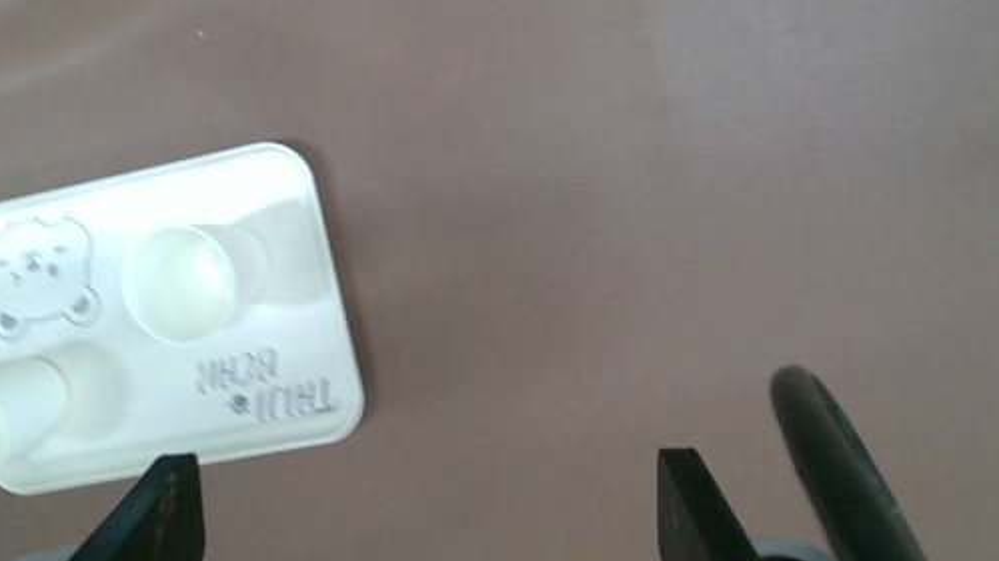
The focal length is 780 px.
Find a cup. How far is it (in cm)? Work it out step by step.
Location: (191, 277)
Edge pixels: (123, 284), (265, 284)
Size in the image = 265 - 123 = 142 px
True size ≈ 9.7 cm
Depth = focal length × true size / size in the image = 780 × 9.7 / 142 = 53.3 cm
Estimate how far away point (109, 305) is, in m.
0.58
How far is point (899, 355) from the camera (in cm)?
51.8
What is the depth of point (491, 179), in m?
0.55
